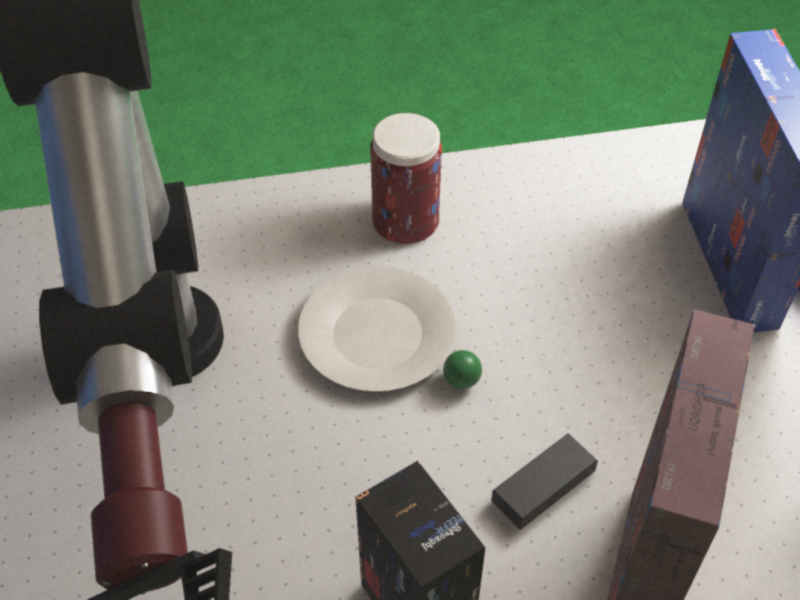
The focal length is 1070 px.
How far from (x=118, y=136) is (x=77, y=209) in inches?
2.47

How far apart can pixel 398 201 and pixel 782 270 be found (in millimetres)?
430

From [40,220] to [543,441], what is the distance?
680 millimetres

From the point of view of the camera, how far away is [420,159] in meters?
1.206

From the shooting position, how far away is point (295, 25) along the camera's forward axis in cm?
307.3

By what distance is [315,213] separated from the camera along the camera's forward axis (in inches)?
52.99

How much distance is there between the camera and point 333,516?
107.9 cm

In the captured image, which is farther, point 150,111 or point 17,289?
point 150,111

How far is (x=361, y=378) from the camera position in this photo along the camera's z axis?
1.171m

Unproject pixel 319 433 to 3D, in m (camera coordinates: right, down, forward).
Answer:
(-0.085, 0.142, 1.141)

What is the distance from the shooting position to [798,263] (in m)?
1.136

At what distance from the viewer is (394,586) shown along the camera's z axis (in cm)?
91.9

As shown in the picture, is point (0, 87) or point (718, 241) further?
point (0, 87)

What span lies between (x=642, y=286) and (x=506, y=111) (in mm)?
1639

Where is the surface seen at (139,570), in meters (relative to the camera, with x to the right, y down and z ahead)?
(-0.177, 0.184, 0.731)

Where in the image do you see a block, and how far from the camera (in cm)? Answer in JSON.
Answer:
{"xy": [544, 481], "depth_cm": 107.7}

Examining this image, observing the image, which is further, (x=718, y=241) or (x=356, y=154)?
(x=356, y=154)

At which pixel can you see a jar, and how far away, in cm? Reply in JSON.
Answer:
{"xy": [405, 178], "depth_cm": 122.0}

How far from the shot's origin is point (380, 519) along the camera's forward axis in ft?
2.900
